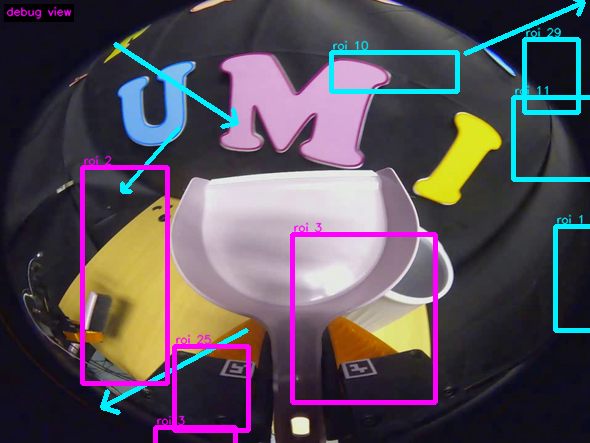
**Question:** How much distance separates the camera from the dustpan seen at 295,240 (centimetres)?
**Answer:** approx. 17.1 cm

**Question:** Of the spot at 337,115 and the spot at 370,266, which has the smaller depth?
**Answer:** the spot at 370,266

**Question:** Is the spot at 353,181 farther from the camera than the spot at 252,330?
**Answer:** yes

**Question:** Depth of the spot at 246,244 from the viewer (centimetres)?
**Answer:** approx. 17.2 cm

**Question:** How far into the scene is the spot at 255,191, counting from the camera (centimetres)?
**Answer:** approx. 18.5 cm

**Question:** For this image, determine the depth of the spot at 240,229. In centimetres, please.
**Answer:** approx. 17.6 cm

